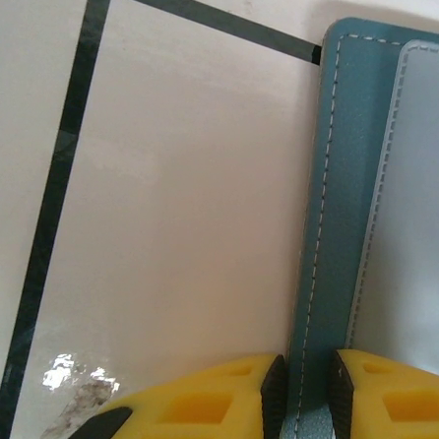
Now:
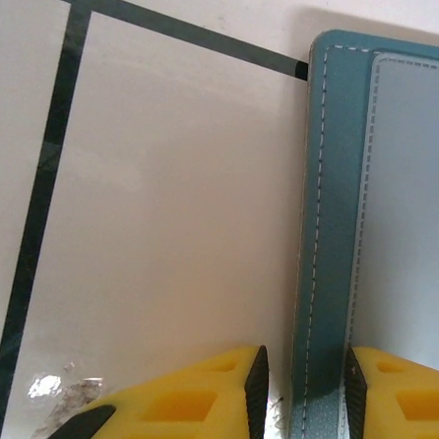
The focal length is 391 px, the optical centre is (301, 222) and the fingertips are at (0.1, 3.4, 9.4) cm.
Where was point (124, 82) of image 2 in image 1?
[146, 70]
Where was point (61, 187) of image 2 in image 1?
[76, 178]
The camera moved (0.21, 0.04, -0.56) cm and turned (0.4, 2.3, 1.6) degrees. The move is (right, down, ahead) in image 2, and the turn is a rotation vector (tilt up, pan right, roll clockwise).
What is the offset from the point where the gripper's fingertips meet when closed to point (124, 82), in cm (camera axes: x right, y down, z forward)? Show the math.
Same point in image 1: (146, 70)
Lens distortion: small
Corrected for the turn = (146, 70) rotated by (-0.4, -2.3, -1.6) degrees = (124, 75)
Parallax in y = 75 - 82 = -7 px, too small to triangulate
Depth by eye ~ 8.2 cm
Right of the camera = (x - centre x) * depth / focal length = (124 - 301) * 8.2 / 391 = -3.7 cm
Down from the camera = (y - centre y) * depth / focal length = (82 - 222) * 8.2 / 391 = -2.9 cm
From the fingertips = (right, down, depth) - fingertips = (-3.7, -2.9, 8.2) - (0.1, 3.4, 9.4) = (-3.8, -6.3, -1.2) cm
Between the fingers? no
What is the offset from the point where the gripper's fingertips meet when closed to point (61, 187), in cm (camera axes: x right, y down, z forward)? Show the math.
Same point in image 1: (76, 178)
Lens distortion: small
Corrected for the turn = (76, 178) rotated by (-0.4, -2.3, -1.6) degrees = (54, 186)
Parallax in x = 54 - 61 = -7 px, too small to triangulate
Depth by eye ~ 8.2 cm
Right of the camera = (x - centre x) * depth / focal length = (61 - 301) * 8.2 / 391 = -5.0 cm
Down from the camera = (y - centre y) * depth / focal length = (187 - 222) * 8.2 / 391 = -0.7 cm
From the fingertips = (right, down, depth) - fingertips = (-5.0, -0.7, 8.2) - (0.1, 3.4, 9.4) = (-5.1, -4.1, -1.2) cm
Between the fingers? no
